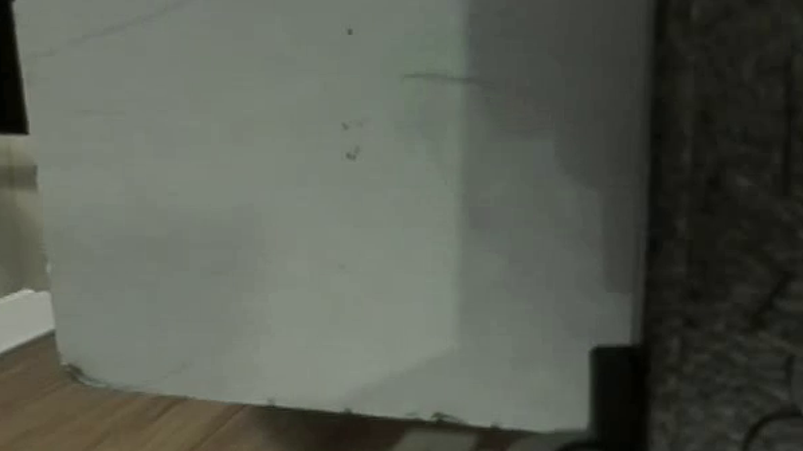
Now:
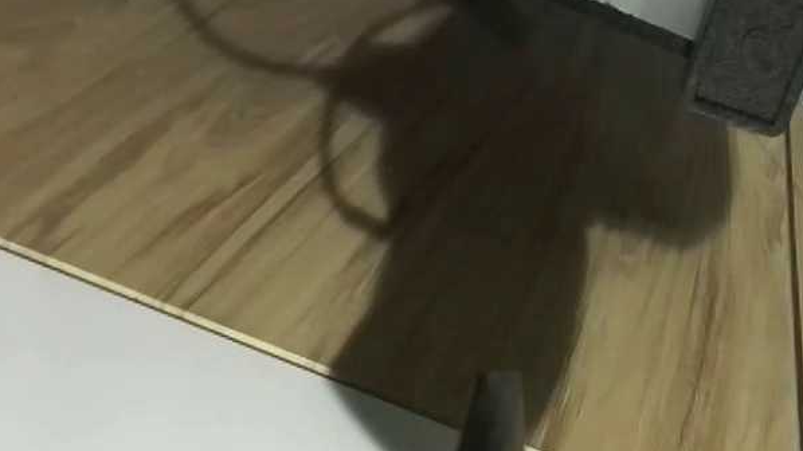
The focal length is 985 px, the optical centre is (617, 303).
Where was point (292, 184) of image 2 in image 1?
out of view
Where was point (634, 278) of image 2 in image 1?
out of view
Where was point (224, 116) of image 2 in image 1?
out of view
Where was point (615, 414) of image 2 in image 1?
out of view
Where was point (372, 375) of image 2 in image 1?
out of view
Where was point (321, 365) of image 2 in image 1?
out of view
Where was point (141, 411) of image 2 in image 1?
out of view
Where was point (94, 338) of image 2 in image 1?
out of view
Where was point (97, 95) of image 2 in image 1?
out of view
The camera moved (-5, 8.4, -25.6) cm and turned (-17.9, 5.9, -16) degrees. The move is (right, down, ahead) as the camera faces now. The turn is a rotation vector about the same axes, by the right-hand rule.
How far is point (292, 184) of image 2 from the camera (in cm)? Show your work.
Same point in image 1: out of view, so can't triangulate
Depth: about 80.5 cm
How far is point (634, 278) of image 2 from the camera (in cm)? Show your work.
Same point in image 1: out of view, so can't triangulate
Depth: about 87.6 cm
